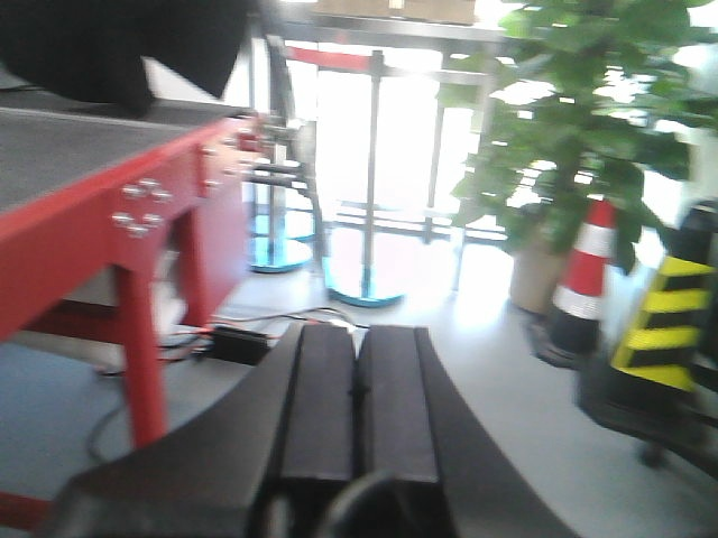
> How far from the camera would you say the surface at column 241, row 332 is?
1.59 meters, roughly.
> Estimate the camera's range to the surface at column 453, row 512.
Somewhere near 0.07 meters.
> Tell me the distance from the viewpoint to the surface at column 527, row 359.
The depth is 1.64 meters.
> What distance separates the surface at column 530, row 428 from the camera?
The depth is 1.36 meters.
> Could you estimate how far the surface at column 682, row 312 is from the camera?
It's roughly 1.41 meters from the lens.
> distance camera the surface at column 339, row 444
The surface at column 339, row 444 sits about 0.08 meters away.
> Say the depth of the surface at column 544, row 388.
About 1.51 meters.
